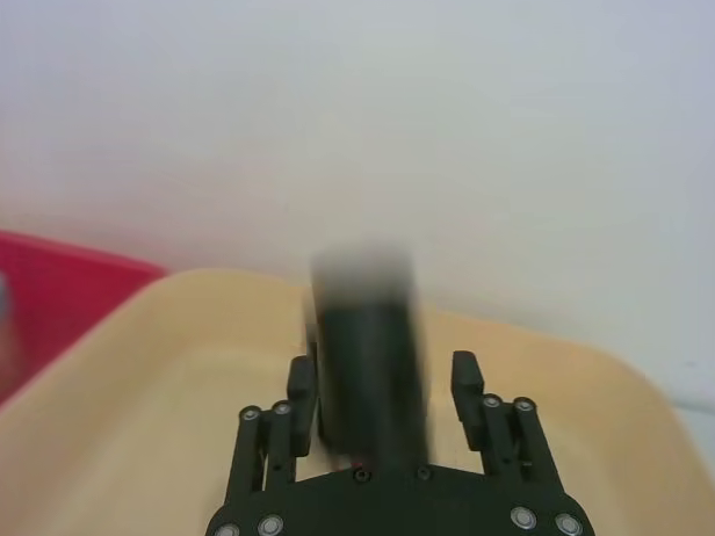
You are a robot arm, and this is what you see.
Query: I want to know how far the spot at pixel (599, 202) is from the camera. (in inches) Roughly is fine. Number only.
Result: 13
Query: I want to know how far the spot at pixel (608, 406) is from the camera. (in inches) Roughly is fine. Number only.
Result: 13
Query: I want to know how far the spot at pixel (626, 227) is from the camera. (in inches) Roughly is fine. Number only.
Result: 13
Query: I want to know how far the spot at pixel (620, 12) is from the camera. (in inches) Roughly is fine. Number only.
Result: 11
